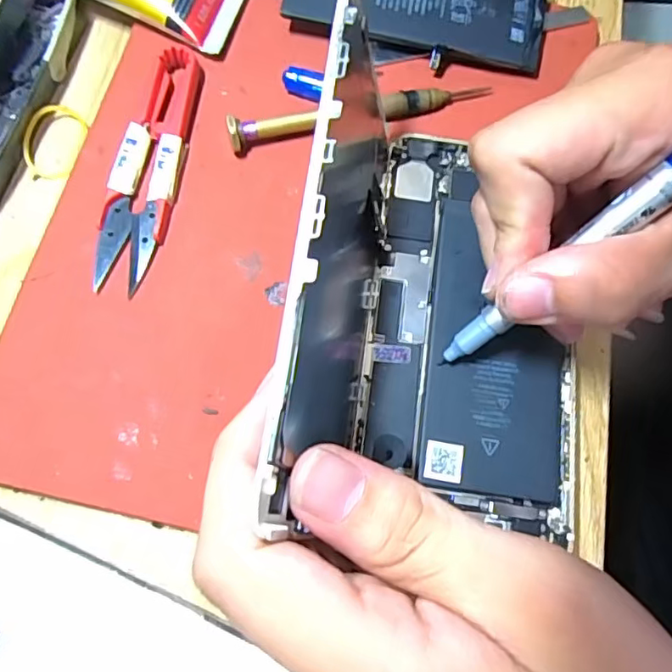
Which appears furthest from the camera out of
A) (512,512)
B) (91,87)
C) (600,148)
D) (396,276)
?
(91,87)

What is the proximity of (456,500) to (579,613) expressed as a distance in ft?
0.24

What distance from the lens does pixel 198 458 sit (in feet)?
0.63

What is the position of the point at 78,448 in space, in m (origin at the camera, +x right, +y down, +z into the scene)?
(-0.087, 0.038, 0.190)

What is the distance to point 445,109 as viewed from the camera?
0.24 m

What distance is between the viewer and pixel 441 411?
0.640 ft

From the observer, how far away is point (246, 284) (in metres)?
0.21

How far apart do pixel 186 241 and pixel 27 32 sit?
0.376 feet

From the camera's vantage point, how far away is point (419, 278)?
0.686ft

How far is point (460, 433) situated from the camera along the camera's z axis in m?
0.19

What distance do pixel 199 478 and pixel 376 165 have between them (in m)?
0.14

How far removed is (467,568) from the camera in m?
0.12

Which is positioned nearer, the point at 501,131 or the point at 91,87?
the point at 501,131

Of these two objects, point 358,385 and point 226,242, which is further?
point 226,242

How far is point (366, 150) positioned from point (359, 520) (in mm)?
156

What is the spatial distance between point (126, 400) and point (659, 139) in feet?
0.59

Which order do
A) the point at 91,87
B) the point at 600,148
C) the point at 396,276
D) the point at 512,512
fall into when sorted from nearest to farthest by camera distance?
the point at 600,148, the point at 512,512, the point at 396,276, the point at 91,87

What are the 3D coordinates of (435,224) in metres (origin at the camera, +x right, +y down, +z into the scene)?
(0.038, -0.043, 0.217)

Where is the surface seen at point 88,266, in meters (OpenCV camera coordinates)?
(-0.091, -0.026, 0.207)

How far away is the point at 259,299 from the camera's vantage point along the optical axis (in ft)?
0.68

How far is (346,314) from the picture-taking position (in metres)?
0.21

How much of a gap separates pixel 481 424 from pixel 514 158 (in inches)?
3.48
